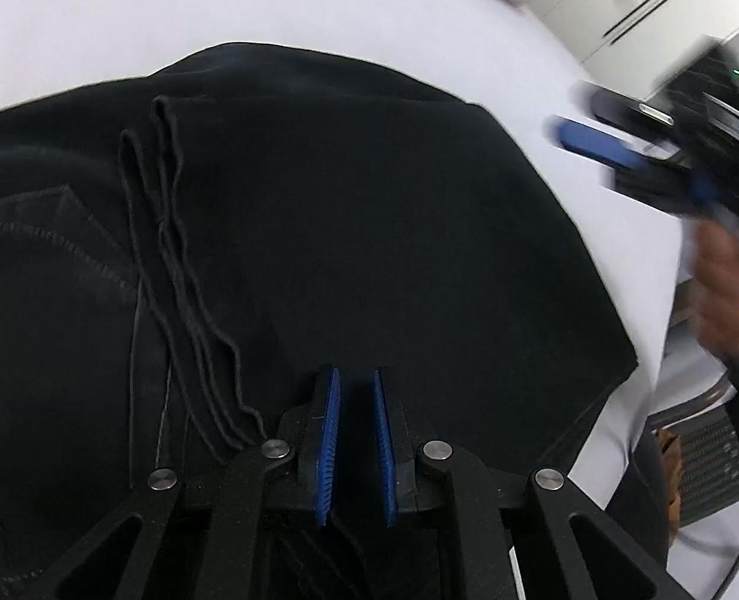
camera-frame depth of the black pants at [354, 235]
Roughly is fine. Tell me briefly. Roughly 0.15 m from the viewpoint.
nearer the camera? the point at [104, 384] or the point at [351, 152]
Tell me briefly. The point at [104, 384] is the nearer one.
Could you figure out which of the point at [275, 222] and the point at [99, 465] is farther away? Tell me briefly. the point at [275, 222]
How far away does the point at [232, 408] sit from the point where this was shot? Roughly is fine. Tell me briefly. That's 0.11 m.
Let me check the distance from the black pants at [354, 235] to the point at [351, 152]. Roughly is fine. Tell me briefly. It comes to 0.04 m.
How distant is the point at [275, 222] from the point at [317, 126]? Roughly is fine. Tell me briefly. Looks like 0.06 m.
